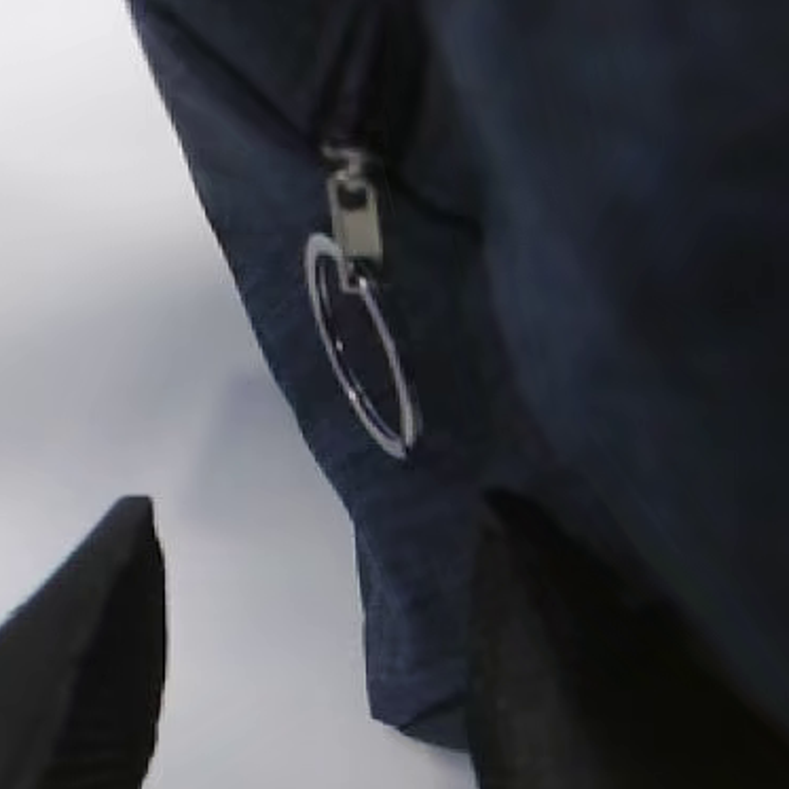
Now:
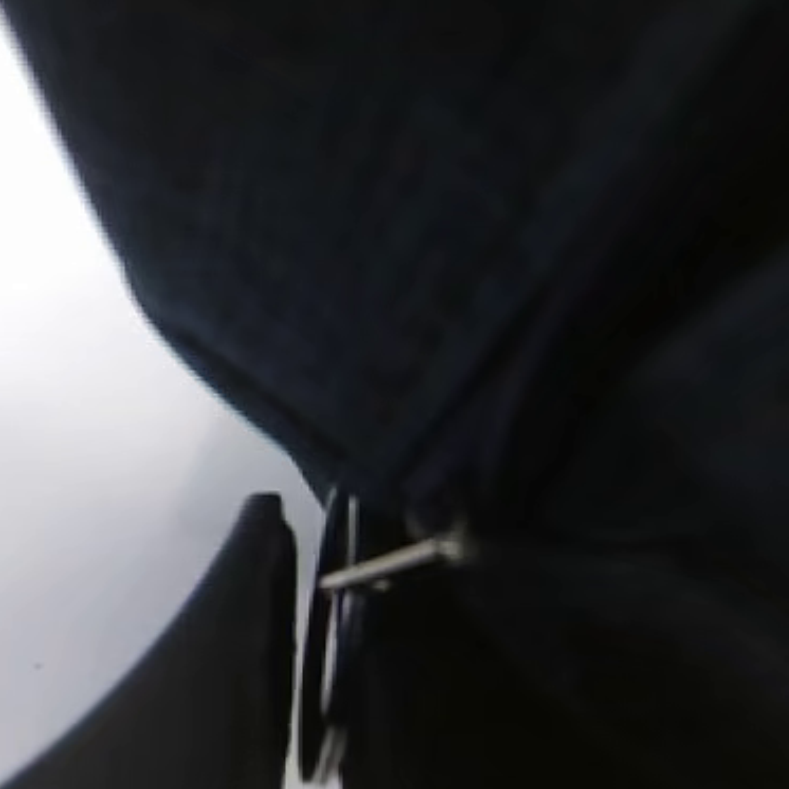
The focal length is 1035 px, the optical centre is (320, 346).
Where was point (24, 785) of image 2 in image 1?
on the gripper
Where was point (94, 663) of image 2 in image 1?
[99, 395]
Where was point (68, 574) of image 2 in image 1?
[78, 332]
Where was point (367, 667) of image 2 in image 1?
on the gripper
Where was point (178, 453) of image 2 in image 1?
[171, 250]
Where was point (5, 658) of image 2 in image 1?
[25, 390]
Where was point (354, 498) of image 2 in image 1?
on the gripper
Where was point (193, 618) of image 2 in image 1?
on the gripper
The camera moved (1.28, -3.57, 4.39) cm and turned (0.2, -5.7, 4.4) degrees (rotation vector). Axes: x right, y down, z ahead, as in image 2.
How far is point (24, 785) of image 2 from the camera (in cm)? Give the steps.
Match in image 1: it moves with the camera, so can't triangulate
Depth by eye ~ 6.7 cm
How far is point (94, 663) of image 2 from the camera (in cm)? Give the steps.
Match in image 1: (99, 395)
Lens distortion: small
Corrected for the turn = (99, 395) rotated by (-0.2, 5.7, -4.4) degrees = (209, 410)
Shift in y = 410 - 663 = -253 px
Pixels from centre = 410 - 346 = 64 px
Depth = (focal length * move down - pixels from centre * move ahead) / shift = (1035 * (-3.57) - 64 * 4.39) / (-253) = (-3694.95 - 280.96) / (-253) = -3975.91 / (-253) = 15.7 cm
